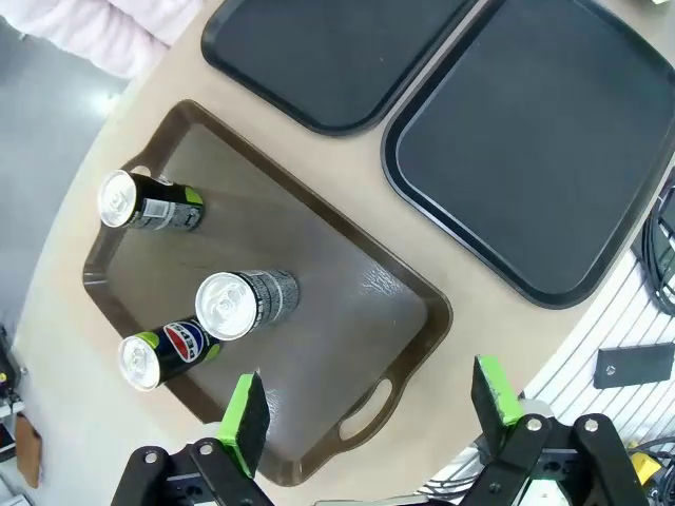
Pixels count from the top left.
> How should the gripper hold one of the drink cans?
Grip it gently around its sides so the thin metal doesn't dent.
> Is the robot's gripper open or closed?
Open
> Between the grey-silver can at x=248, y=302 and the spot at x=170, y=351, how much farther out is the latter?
Approx. 1.7 in.
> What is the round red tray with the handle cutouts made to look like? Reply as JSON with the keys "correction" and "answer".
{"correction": "The tray with handle cutouts is brown and roughly rectangular, not round and red.", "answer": "It has a plain brown surface with a raised rim."}
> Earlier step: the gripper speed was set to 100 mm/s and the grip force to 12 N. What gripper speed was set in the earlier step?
100 mm/s
